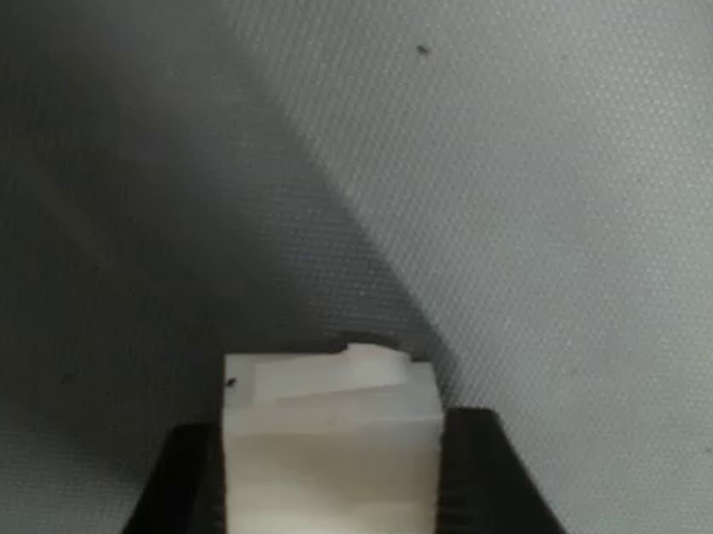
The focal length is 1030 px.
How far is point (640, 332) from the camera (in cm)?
11.1
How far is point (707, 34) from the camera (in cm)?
9.8
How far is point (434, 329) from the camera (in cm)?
11.1
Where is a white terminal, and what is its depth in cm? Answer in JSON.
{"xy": [330, 436], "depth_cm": 10.7}
